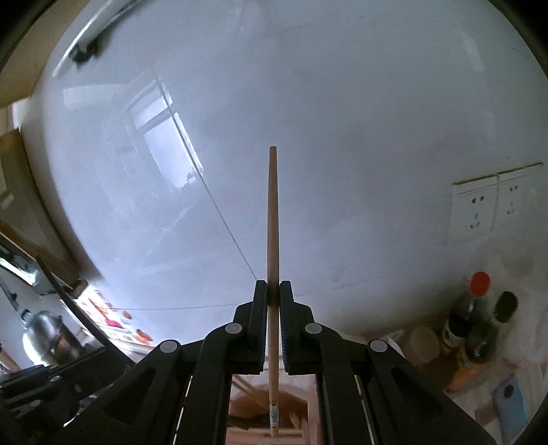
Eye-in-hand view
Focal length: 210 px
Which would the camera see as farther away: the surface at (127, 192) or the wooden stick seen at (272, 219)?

surface at (127, 192)

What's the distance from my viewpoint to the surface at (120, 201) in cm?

24.0

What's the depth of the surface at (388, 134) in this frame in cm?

16.6

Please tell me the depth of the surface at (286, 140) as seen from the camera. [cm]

18.5

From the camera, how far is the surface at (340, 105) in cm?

16.1

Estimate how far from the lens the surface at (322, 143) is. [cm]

18.1

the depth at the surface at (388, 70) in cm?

13.2

